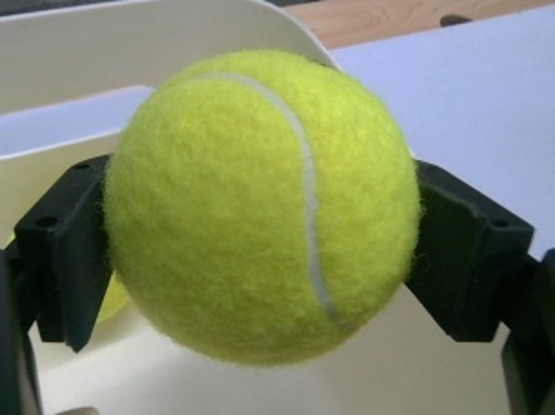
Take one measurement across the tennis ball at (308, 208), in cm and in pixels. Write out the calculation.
Actual size ≈ 7.1 cm
Opposite edges: (104, 208), (419, 208)
Size in pixels = 419 − 104 = 315 px
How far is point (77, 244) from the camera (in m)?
0.081
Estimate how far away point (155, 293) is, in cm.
8.5
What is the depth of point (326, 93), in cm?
7.8
